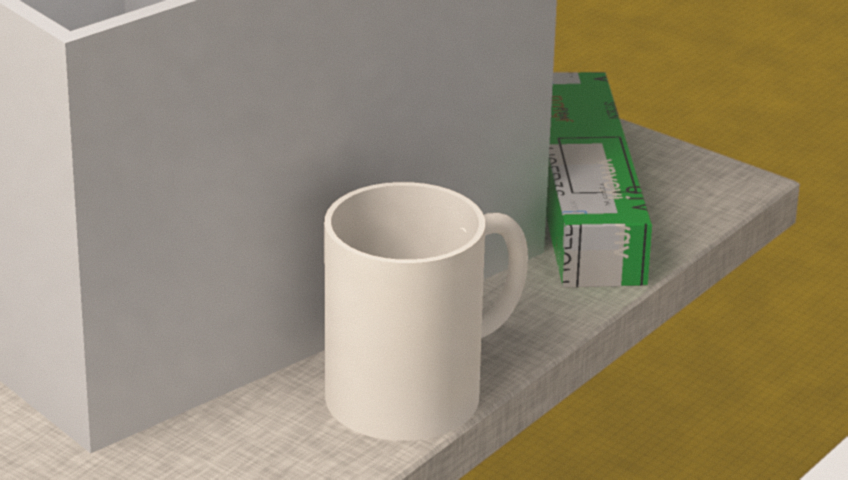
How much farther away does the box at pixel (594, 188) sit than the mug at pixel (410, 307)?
17.9 centimeters
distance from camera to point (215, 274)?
119.2 centimeters
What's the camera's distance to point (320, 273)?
124.2 centimeters
